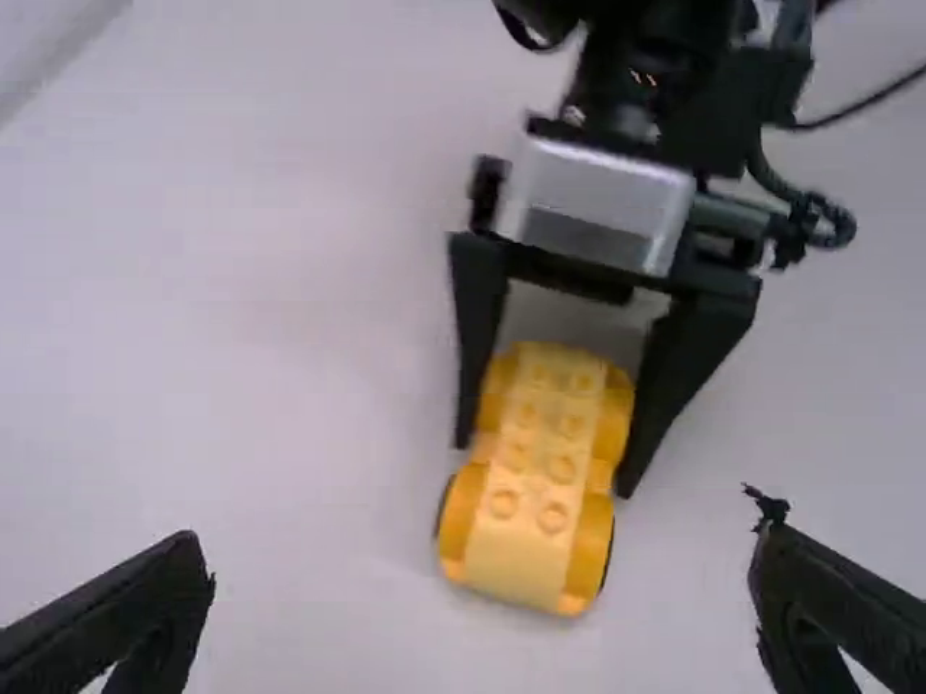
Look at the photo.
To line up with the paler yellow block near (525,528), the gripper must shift right.
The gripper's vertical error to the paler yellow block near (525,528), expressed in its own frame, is 6.7 centimetres down.
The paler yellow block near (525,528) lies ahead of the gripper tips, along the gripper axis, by 7.8 centimetres.
